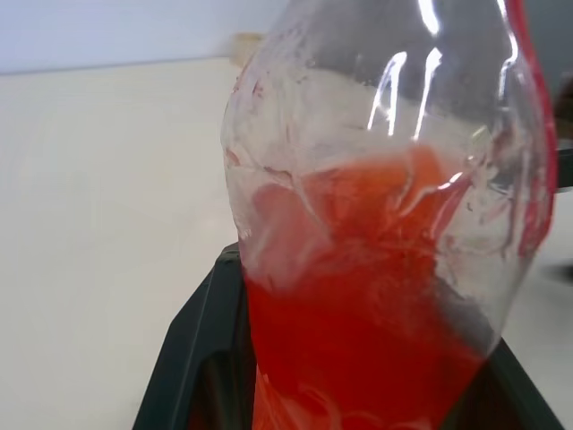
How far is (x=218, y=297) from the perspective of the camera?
0.07 metres

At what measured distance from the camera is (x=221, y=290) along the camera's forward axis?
0.07 meters

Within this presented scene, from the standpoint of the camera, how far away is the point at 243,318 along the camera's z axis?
0.218 ft
